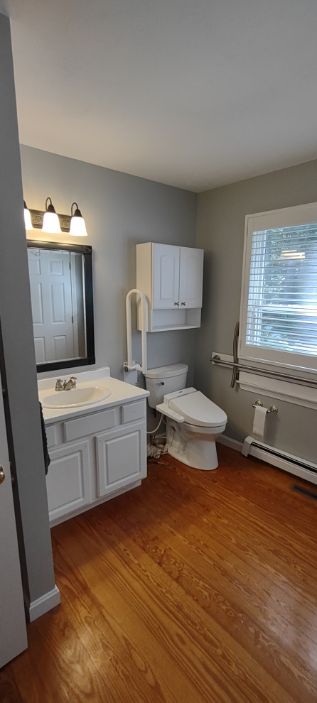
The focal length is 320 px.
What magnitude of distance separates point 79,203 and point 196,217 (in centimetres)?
122

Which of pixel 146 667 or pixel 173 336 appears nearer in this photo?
pixel 146 667

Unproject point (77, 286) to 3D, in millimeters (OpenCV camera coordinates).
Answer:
(-570, -456, 2260)

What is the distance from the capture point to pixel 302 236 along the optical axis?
2242 mm

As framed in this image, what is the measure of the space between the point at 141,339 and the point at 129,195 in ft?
3.71

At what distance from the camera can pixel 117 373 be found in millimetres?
2613

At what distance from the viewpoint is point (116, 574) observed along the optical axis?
1663 millimetres

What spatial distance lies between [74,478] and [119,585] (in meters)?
0.61

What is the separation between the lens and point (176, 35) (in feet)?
3.61

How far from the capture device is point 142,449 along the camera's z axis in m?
2.28

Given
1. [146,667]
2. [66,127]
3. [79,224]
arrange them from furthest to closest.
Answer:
1. [79,224]
2. [66,127]
3. [146,667]

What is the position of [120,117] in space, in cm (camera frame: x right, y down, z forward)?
(-19, -118, 163)

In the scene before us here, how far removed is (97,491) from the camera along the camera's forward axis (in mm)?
2070

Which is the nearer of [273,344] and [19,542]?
[19,542]

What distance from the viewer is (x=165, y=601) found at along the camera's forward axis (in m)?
1.52

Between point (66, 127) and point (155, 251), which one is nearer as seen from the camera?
point (66, 127)

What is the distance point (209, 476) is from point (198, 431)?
1.29 feet

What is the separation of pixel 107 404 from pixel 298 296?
153cm

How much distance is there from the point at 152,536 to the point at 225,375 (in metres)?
1.52

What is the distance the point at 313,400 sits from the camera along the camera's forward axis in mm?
2320

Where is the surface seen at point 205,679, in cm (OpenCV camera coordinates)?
(18, 123, 121)

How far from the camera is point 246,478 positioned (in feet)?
8.30

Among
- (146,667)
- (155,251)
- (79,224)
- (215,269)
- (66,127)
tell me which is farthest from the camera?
(215,269)
